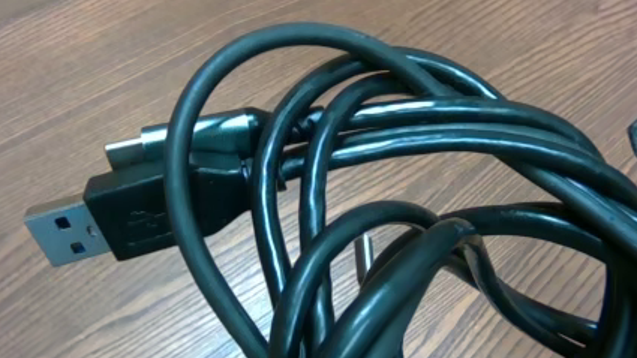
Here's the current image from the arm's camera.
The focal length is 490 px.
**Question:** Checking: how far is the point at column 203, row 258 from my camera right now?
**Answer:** Maybe 0.091m.

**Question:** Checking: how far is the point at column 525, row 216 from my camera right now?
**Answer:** Maybe 0.106m.

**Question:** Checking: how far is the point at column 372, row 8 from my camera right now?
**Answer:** Maybe 0.594m.

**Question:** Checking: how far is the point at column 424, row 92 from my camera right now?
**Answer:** Maybe 0.107m.

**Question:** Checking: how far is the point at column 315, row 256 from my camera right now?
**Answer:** Maybe 0.087m.

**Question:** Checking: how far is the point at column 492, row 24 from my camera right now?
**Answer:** Maybe 0.591m.

